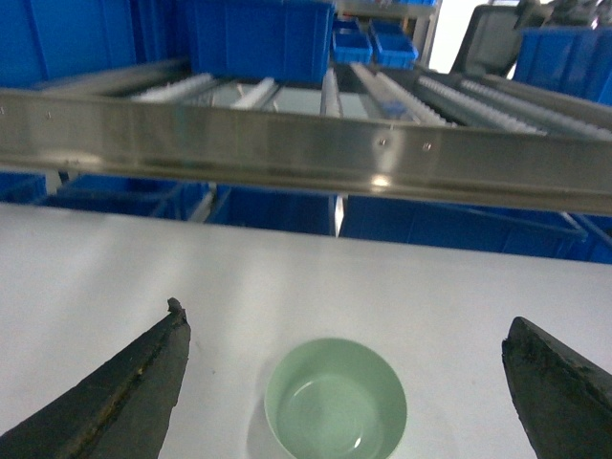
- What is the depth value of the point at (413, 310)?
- about 0.466 meters
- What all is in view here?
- A green bowl on a white surface, two dark gripper fingers, and metal rails with blue panels behind.
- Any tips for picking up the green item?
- Grip it gently by the rim and keep it level.
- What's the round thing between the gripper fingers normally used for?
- Holding food
